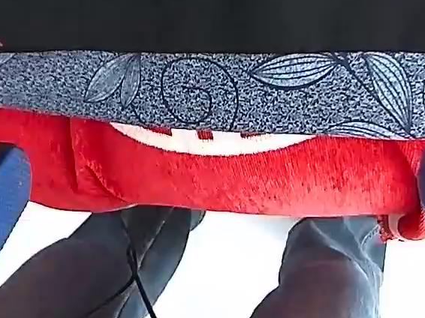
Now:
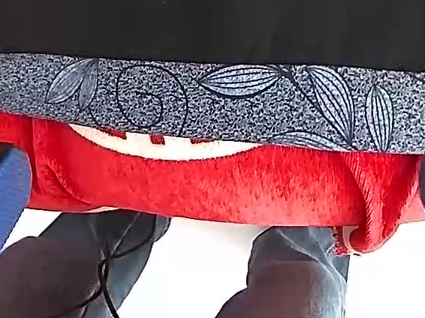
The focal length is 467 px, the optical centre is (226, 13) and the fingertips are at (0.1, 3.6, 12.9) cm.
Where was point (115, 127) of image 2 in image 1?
[160, 124]
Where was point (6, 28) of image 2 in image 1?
[37, 28]
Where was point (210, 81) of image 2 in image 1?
[262, 73]
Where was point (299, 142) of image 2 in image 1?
[356, 132]
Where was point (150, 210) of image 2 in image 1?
[195, 206]
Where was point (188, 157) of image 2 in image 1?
[238, 151]
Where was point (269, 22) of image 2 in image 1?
[318, 10]
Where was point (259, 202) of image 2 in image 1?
[311, 194]
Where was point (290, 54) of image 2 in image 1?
[343, 42]
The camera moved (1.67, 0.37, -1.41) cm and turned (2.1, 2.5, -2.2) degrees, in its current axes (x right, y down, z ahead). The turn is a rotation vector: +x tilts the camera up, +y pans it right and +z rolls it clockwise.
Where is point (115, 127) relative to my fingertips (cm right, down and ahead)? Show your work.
Match in image 1: (160, 124)
Lens distortion: too large to triangulate
Depth ≈ 30.3 cm
Right of the camera ≈ -7.5 cm
Down from the camera ≈ 7.8 cm
Offset = (right, down, depth) − fingertips = (-7.5, 7.8, 30.3) − (0.1, 3.6, 12.9) = (-7.6, 4.2, 17.4) cm
Between the fingers? no
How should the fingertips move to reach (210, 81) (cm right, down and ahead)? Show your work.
Match in image 1: (262, 73)
Lens distortion: small
Corrected for the turn = (262, 73) rotated by (-2.1, -2.5, 2.2) degrees = (239, 91)
Shift in x = 239 − 210 = 29 px
Pixels from centre = 239 − 226 = 13 px
Depth = (focal length × move right − pixels from centre × move ahead) ÷ shift = (467 × 1.67 − 13 × (-1.41)) ÷ 29 = (779.89 − (-18.33)) ÷ 29 = 798.22 ÷ 29 = 27.5 cm
Right of the camera = (x − centre x) × depth ÷ focal length = (210 − 226) × 27.5 ÷ 467 = -0.9 cm
Down from the camera = (y − centre y) × depth ÷ focal length = (81 − 13) × 27.5 ÷ 467 = 4.0 cm
Offset = (right, down, depth) − fingertips = (-0.9, 4.0, 27.5) − (0.1, 3.6, 12.9) = (-1.0, 0.4, 14.6) cm
Between the fingers? no
